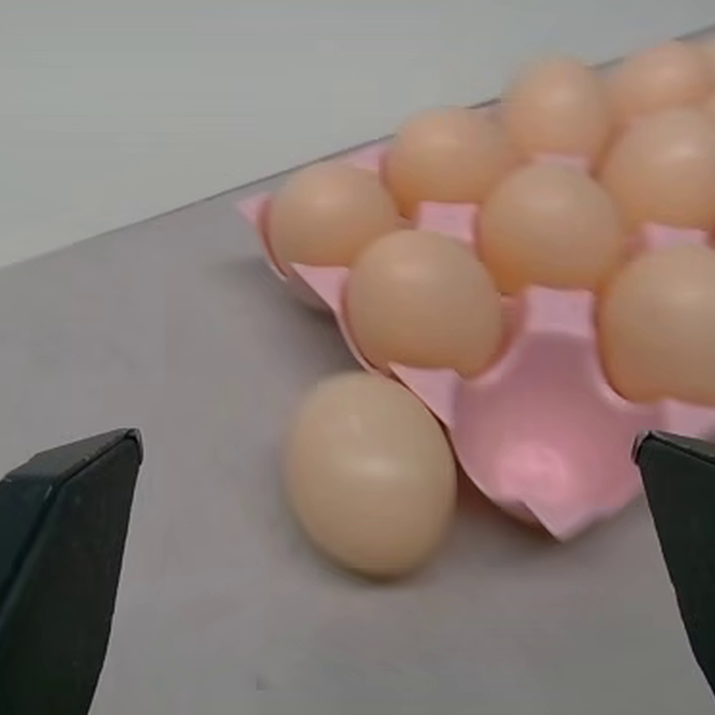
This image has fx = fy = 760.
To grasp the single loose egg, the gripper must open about forty-five millimetres.
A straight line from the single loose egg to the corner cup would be sixty millimetres long.
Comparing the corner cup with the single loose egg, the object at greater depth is the corner cup.
